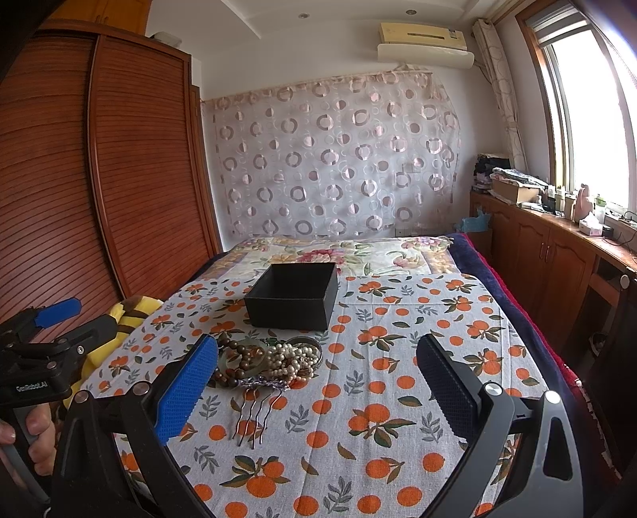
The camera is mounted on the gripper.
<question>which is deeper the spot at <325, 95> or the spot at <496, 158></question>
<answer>The spot at <325, 95>.</answer>
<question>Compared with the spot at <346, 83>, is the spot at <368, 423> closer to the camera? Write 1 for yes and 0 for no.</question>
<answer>1</answer>
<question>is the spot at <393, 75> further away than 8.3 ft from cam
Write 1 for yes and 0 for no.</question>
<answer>0</answer>
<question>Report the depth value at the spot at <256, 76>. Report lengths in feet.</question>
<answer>About 5.8 ft.</answer>
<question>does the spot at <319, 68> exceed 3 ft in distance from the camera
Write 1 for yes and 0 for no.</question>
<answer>1</answer>
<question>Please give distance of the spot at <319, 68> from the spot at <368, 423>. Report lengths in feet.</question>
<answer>About 8.0 ft.</answer>
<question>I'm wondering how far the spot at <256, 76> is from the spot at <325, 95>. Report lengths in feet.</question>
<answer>About 2.4 ft.</answer>
